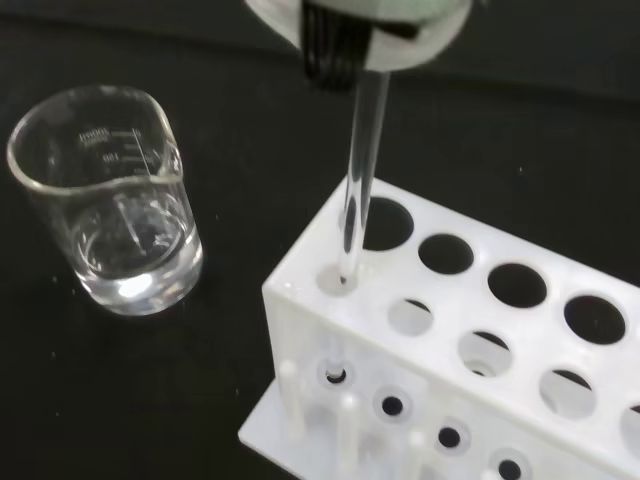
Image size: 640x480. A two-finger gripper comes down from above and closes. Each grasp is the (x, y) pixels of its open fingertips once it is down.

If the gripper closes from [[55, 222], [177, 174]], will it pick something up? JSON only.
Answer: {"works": false, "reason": "too_narrow"}

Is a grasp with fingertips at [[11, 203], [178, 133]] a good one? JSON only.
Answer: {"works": true}

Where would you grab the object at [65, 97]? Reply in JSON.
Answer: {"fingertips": [[8, 216], [199, 148]]}

